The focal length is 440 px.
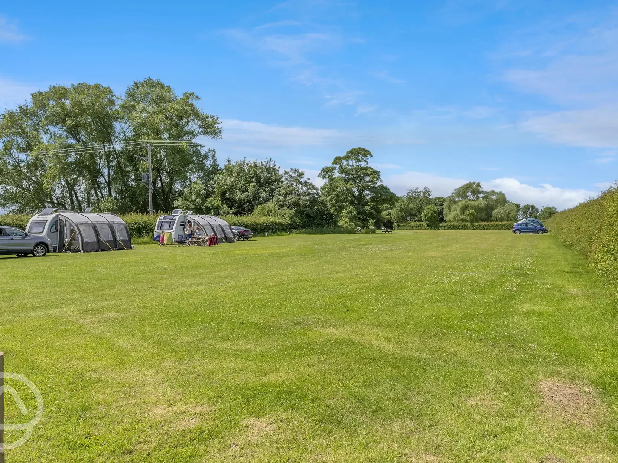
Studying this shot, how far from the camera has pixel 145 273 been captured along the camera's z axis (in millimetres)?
14582

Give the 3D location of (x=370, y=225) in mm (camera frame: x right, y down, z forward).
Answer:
(8369, -884, 60880)

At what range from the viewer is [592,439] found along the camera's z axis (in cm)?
402

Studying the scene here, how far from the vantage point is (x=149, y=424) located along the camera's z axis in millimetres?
4166

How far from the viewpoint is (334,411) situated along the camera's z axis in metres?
4.48

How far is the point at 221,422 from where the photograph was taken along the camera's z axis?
4224mm

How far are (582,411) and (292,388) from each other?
296 centimetres

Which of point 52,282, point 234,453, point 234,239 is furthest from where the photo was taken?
point 234,239

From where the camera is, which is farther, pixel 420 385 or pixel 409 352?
pixel 409 352

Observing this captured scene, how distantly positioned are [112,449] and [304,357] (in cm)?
283

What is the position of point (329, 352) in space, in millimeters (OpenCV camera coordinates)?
(285, 1719, 6298)

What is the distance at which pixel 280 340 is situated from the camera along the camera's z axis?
22.4 feet

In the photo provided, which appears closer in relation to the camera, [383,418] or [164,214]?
[383,418]

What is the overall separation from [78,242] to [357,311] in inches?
839

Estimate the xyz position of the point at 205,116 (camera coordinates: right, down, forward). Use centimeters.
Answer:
(-1240, -1382, 5292)

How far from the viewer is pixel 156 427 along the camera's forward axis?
4.13m

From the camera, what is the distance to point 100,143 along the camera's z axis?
50771 millimetres

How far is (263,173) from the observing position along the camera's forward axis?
5391cm

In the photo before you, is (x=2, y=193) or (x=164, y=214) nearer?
(x=164, y=214)

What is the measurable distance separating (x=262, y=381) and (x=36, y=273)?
12172 millimetres

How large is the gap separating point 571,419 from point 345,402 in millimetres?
2176

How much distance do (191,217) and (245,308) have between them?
81.5 feet

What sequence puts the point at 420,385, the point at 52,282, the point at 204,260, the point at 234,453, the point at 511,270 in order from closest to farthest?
the point at 234,453
the point at 420,385
the point at 52,282
the point at 511,270
the point at 204,260
